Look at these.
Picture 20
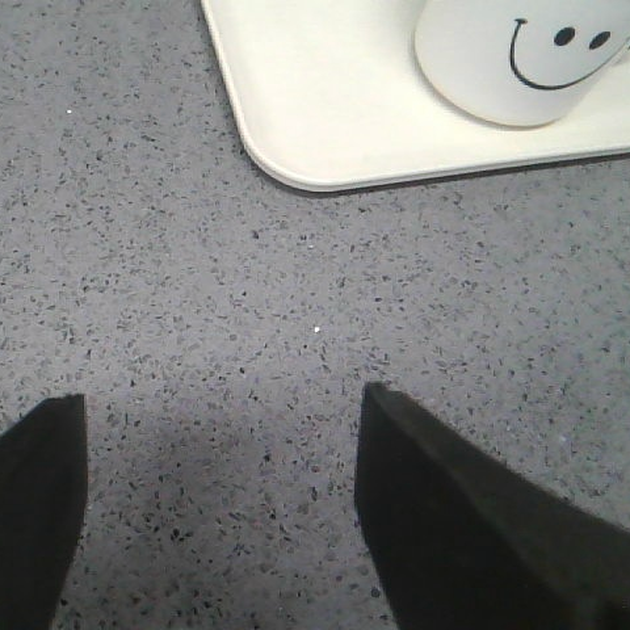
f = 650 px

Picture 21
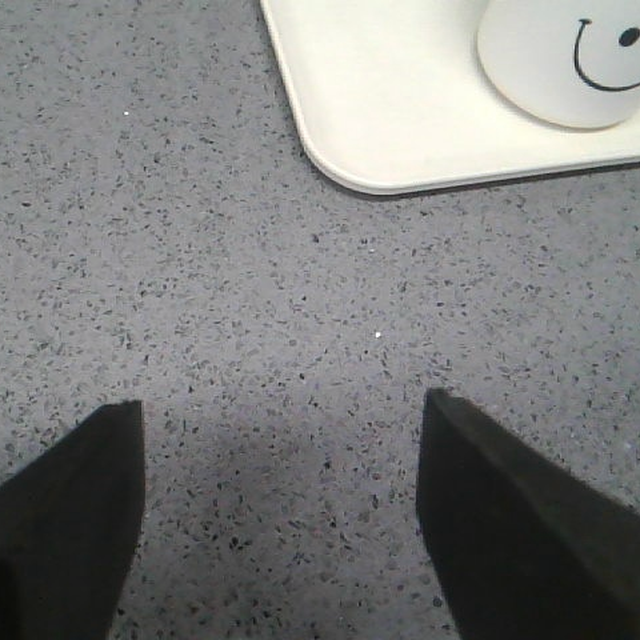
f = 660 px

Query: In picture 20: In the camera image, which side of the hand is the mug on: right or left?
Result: right
